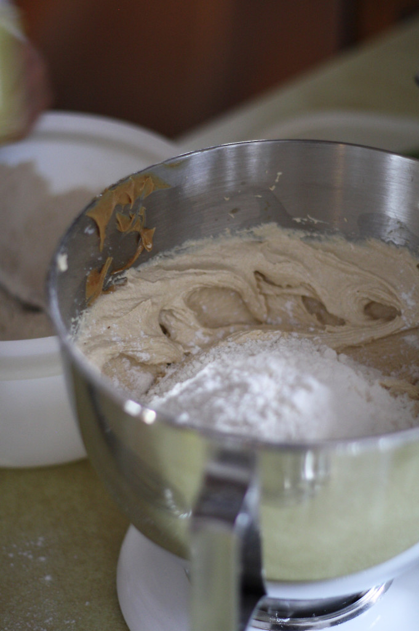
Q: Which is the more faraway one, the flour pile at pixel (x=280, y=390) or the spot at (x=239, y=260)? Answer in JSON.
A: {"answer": "spot at (x=239, y=260)"}
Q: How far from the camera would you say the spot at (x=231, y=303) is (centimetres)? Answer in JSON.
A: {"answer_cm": 57.8}
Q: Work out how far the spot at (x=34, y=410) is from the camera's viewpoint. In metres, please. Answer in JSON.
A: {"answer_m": 0.564}
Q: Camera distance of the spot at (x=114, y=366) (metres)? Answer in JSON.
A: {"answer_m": 0.524}
